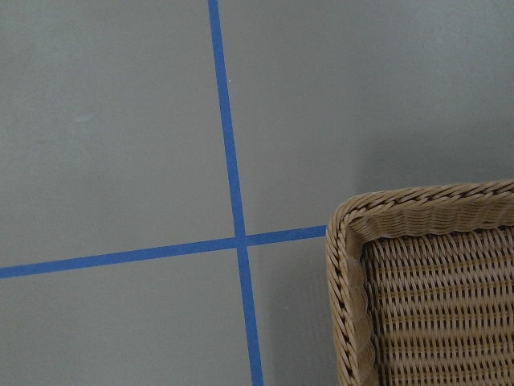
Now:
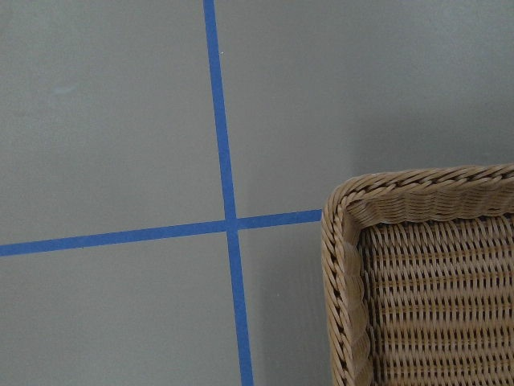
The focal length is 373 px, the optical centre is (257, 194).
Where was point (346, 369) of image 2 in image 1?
[352, 376]
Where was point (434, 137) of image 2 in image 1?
[431, 155]
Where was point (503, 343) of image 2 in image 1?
[502, 350]
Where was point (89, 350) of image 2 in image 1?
[108, 363]
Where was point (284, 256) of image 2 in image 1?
[292, 271]
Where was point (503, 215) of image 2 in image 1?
[498, 227]
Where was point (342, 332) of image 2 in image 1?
[348, 341]
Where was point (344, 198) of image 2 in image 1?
[347, 215]
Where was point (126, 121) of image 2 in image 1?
[141, 146]
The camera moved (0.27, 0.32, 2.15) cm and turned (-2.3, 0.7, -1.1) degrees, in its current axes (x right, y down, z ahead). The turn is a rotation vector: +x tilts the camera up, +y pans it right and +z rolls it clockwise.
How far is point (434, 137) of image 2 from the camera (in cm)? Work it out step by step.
Match in image 1: (431, 155)
Lens distortion: small
With the camera's turn undone = (431, 155) rotated by (2.3, -0.7, 1.1) degrees = (427, 143)
Shift in x = 427 − 434 = -7 px, too small to triangulate
Depth by eye ≈ 33.7 cm
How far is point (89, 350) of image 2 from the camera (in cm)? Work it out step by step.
Match in image 1: (108, 363)
Lens distortion: small
With the camera's turn undone = (108, 363) rotated by (2.3, -0.7, 1.1) degrees = (102, 343)
Shift in x = 102 − 89 = 13 px
Pixels from centre = 102 − 257 = -155 px
Depth = (focal length × move right − pixels from centre × move ahead) / shift = (373 × 0.27 − (-155) × 2.15) / 13 = (100.71 − (-333.25)) / 13 = 433.96 / 13 = 33.4 cm
